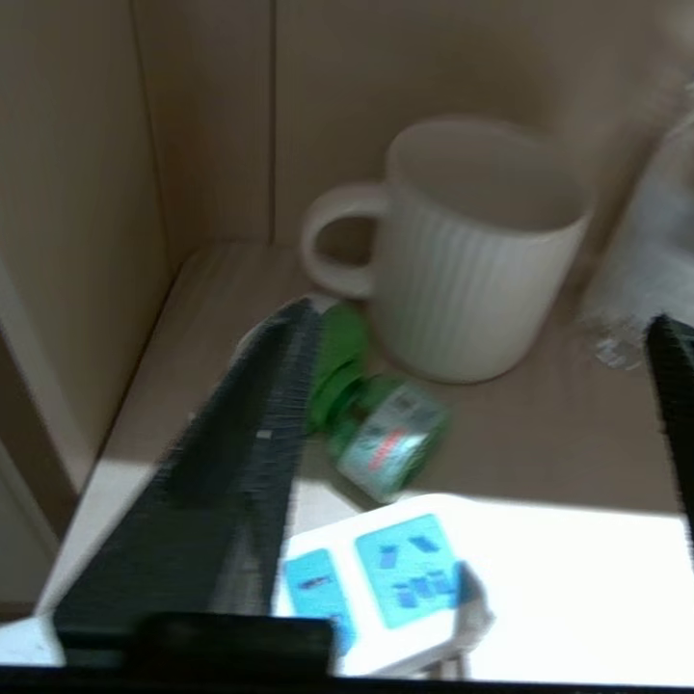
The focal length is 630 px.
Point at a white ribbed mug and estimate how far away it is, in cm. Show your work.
Pixel: (466, 321)
Edges: (374, 324), (548, 146)
Apparent span = sqrt((548 - 374)**2 + (324 - 146)**2) = 249 px
Real span ~ 12.4 cm
Distance from the camera = focal length * real span / apparent span = 630 * 12.4 / 249 = 31.4 cm
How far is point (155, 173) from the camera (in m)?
0.328
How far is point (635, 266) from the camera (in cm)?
31.4
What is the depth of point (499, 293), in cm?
28.1
